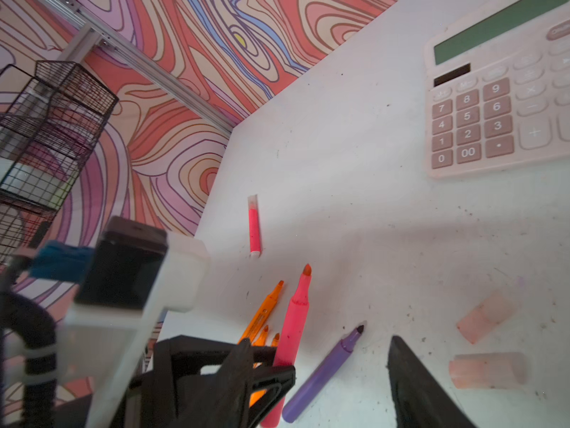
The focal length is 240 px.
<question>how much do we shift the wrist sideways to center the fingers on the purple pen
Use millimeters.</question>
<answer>right by 27 mm</answer>
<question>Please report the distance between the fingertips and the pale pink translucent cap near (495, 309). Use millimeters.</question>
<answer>146 mm</answer>
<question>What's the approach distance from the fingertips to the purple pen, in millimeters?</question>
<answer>81 mm</answer>
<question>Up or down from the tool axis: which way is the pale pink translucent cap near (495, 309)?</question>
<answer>down</answer>
